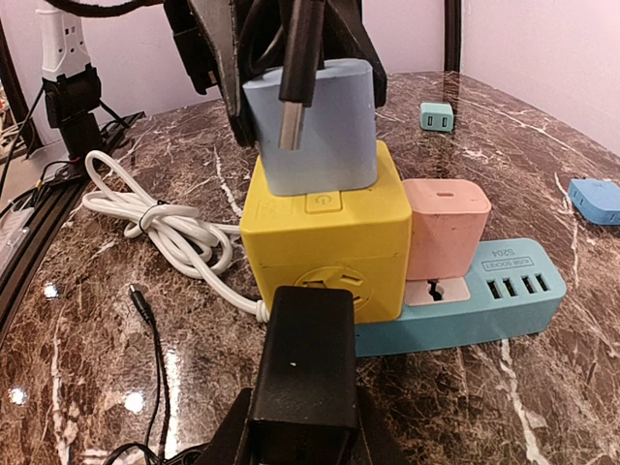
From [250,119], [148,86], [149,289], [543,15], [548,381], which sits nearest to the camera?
[250,119]

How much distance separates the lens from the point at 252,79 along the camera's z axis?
0.329ft

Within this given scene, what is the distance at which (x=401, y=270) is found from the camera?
0.380 feet

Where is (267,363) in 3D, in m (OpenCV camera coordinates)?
(-0.008, 0.033, 0.079)

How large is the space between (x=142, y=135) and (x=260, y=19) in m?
0.49

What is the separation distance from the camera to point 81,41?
13.37 inches

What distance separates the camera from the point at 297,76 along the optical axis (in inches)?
3.02

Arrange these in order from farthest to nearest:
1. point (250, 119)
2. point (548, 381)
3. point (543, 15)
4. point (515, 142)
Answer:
point (543, 15)
point (515, 142)
point (548, 381)
point (250, 119)

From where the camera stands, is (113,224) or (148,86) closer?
(113,224)

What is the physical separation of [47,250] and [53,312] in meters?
0.10

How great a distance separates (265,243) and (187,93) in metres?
0.66

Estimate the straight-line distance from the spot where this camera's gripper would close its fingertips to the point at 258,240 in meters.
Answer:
0.05

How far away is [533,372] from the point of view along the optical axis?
0.14 metres

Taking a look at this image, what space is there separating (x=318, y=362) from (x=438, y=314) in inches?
3.33

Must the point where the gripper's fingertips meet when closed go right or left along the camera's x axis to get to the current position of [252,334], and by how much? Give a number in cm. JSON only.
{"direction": "left", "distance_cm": 2.8}

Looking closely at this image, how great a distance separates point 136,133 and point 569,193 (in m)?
0.63

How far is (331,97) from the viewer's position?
9.4cm

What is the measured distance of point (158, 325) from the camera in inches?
7.56

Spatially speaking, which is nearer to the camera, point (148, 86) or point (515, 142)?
point (515, 142)

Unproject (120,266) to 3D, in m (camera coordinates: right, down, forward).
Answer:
(-0.145, 0.027, 0.240)

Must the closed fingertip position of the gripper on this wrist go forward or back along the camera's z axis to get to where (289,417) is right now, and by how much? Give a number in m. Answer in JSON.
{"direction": "back", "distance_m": 0.027}

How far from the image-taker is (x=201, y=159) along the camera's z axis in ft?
1.24

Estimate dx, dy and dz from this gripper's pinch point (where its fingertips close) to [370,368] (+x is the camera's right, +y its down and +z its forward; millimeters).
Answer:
(35, 16, 63)

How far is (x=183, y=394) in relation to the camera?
0.504 ft

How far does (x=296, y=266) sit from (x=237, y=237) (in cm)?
14.4

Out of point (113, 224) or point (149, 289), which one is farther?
point (113, 224)

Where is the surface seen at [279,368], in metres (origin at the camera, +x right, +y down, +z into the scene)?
(-0.005, 0.034, 0.078)
